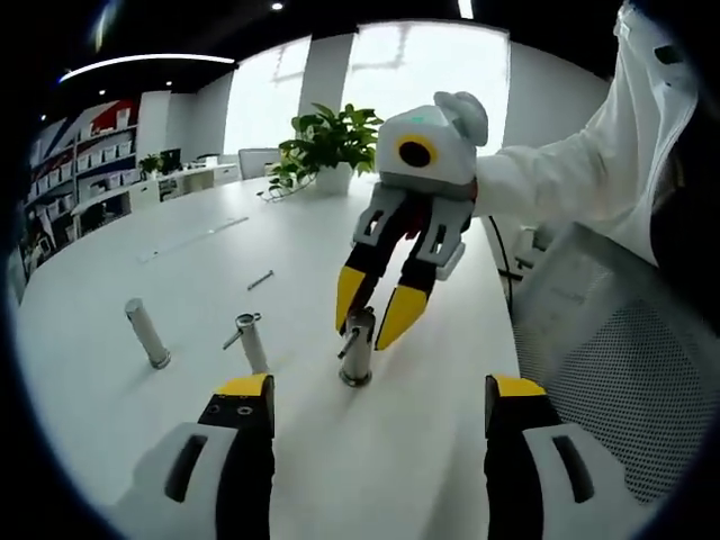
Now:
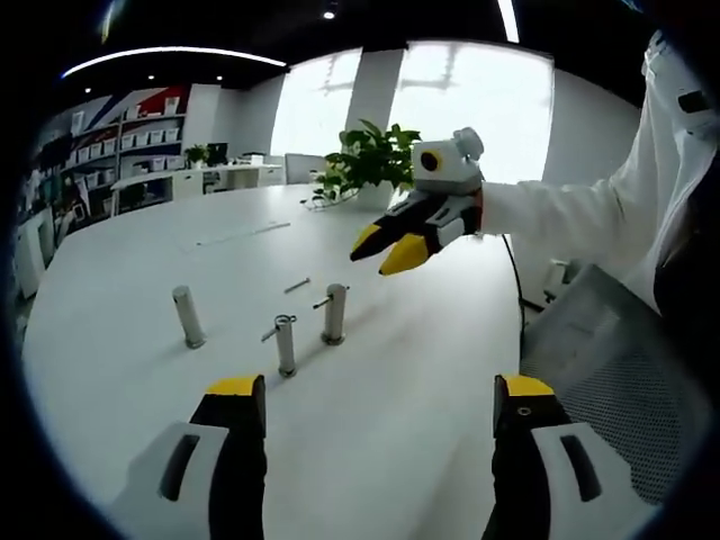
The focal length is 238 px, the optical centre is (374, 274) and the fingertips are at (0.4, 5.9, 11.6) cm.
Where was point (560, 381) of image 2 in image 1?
[556, 352]
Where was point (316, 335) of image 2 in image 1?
[286, 333]
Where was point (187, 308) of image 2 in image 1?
[143, 325]
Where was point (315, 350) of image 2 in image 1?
[287, 350]
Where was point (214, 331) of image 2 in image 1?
[178, 345]
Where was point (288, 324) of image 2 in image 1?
[251, 324]
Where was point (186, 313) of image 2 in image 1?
[143, 330]
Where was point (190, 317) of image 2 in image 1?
[148, 334]
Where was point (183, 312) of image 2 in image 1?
[140, 329]
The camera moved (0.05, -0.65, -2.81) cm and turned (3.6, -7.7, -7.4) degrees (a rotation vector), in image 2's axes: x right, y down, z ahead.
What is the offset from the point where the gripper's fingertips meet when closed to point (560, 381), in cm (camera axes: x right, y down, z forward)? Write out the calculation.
Match in image 1: (556, 352)
Lens distortion: too large to triangulate
Estimated depth ≈ 19.4 cm
Right of the camera ≈ 21.9 cm
Down from the camera ≈ 12.6 cm
Offset = (right, down, depth) − fingertips = (21.9, 12.6, 19.4) − (0.4, 5.9, 11.6) = (21.5, 6.7, 7.8) cm
Between the fingers? no
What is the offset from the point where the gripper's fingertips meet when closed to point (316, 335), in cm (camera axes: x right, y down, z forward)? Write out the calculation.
Match in image 1: (286, 333)
Lens distortion: small
Corrected for the turn = (286, 333) rotated by (-3.6, 7.7, 7.4) degrees = (312, 337)
Parallax in x = 312 − 316 = -4 px, too small to triangulate
Estimated depth ≈ 25.5 cm
Right of the camera ≈ -6.5 cm
Down from the camera ≈ 6.9 cm
Offset = (right, down, depth) − fingertips = (-6.5, 6.9, 25.5) − (0.4, 5.9, 11.6) = (-6.9, 1.0, 13.9) cm
Between the fingers? no
